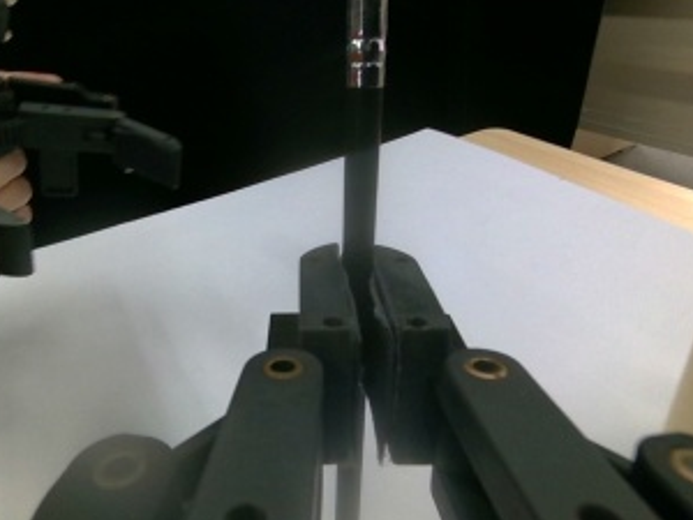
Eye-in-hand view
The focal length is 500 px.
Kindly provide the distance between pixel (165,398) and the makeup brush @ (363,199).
237 millimeters

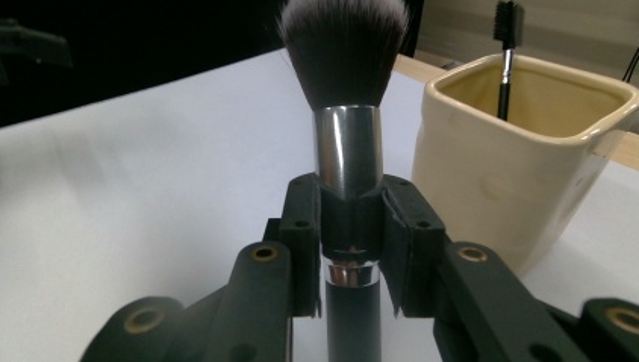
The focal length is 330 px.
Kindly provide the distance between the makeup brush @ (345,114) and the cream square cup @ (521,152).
96 millimeters

